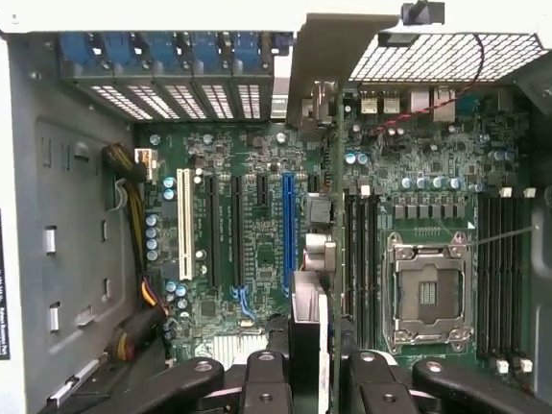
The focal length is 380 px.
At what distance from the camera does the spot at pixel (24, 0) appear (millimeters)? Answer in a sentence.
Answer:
The estimated depth of the spot at pixel (24, 0) from the camera is 155 mm.
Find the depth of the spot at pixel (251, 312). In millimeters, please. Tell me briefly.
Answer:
The depth of the spot at pixel (251, 312) is 304 mm.
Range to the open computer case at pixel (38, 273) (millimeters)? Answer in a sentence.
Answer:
The camera's distance to the open computer case at pixel (38, 273) comes out to 174 mm.
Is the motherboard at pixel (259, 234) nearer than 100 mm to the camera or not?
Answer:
no
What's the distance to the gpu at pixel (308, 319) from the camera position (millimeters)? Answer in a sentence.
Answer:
Looking through the camera, the gpu at pixel (308, 319) is about 119 mm away.
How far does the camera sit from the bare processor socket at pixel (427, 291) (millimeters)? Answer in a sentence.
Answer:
Judging by eye, the bare processor socket at pixel (427, 291) is 307 mm from the camera.
